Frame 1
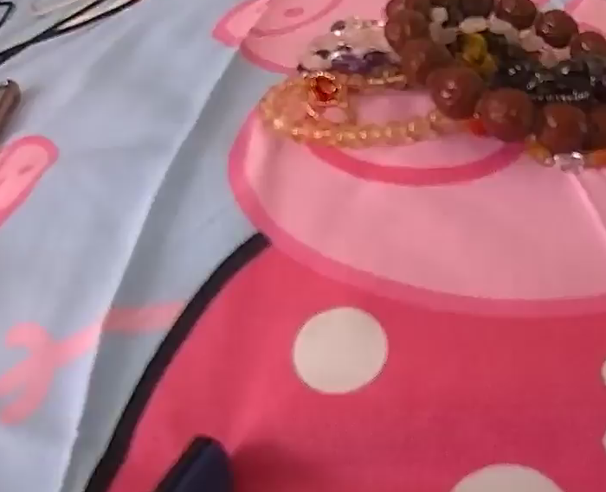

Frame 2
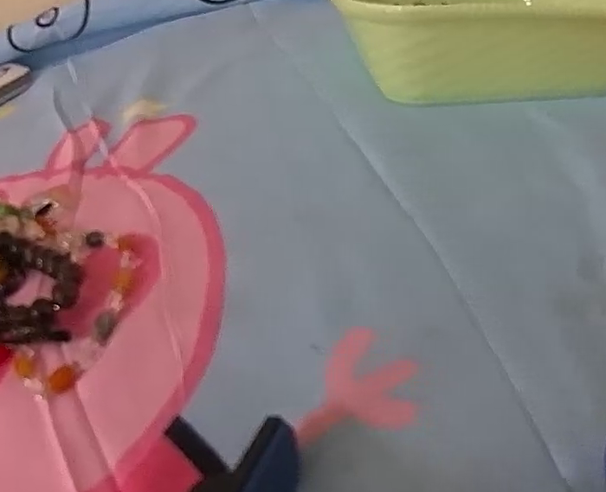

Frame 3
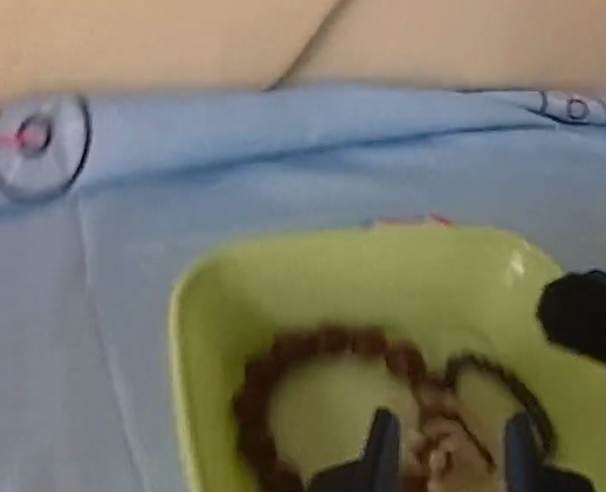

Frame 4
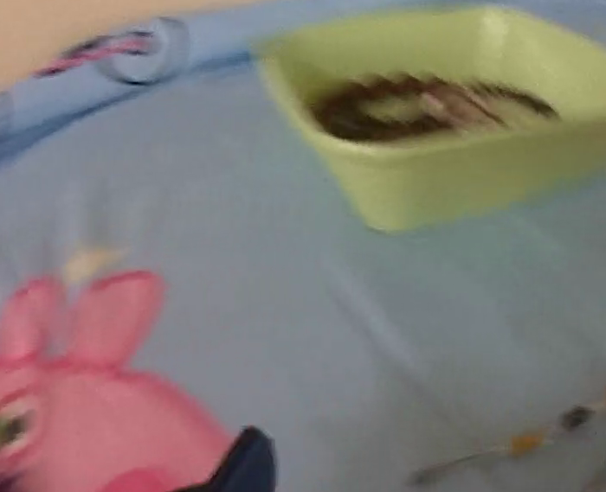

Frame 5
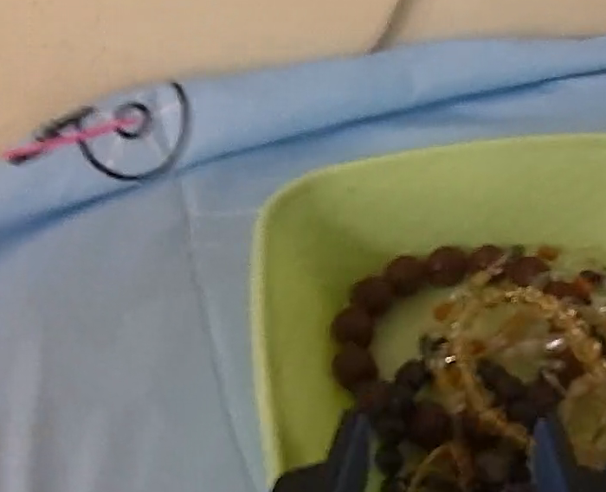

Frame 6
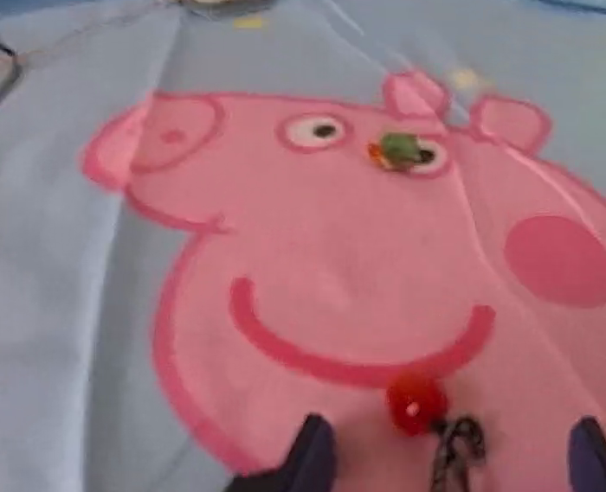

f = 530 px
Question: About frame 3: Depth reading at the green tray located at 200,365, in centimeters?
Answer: 18

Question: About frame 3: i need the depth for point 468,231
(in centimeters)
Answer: 24

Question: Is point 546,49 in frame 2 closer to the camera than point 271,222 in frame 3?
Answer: Yep

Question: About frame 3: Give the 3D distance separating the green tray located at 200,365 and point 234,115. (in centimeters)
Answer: 18

